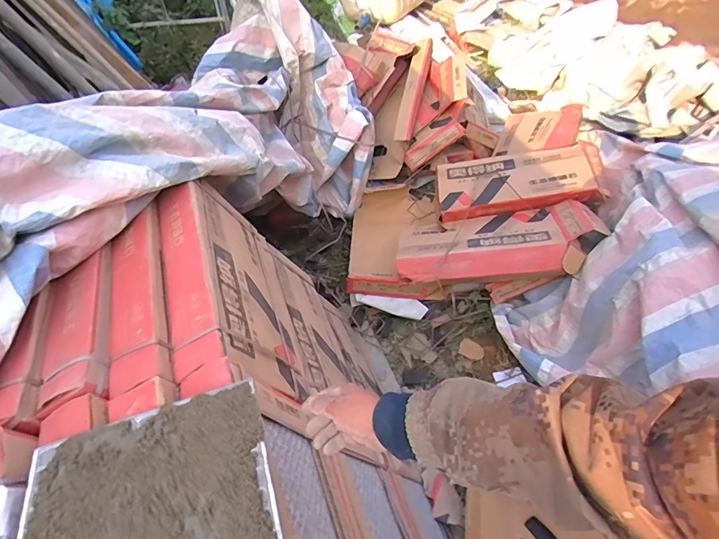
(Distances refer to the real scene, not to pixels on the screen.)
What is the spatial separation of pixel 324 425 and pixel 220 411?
14.7 centimetres

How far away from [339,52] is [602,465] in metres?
2.039

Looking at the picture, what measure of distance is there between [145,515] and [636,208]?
1.454 m

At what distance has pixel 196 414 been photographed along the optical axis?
0.586 metres

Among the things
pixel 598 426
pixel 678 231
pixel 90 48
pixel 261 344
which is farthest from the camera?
pixel 90 48

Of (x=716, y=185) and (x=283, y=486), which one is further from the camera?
(x=716, y=185)

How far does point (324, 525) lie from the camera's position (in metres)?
0.671

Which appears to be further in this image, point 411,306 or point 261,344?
point 411,306

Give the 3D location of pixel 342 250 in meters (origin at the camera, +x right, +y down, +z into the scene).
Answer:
(-0.080, -0.085, 1.944)

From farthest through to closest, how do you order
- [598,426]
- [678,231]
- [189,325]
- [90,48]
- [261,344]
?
[90,48], [678,231], [261,344], [189,325], [598,426]

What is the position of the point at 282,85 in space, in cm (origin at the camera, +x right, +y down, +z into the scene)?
(-32.1, -77.0, 176.5)

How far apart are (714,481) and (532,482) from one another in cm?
15.0

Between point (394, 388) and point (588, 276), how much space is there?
0.755 m

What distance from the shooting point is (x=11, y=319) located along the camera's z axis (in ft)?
2.213

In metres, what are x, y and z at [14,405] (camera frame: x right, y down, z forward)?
(-0.513, 0.202, 0.627)

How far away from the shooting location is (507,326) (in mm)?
1546

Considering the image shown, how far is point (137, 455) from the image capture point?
1.812 ft

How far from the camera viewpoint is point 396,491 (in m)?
1.027

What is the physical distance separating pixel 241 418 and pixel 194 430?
64 millimetres

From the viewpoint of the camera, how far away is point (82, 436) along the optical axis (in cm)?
57.5

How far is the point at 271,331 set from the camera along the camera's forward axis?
0.923 meters

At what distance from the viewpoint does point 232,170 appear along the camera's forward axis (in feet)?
3.666

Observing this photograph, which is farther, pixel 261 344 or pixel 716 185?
pixel 716 185
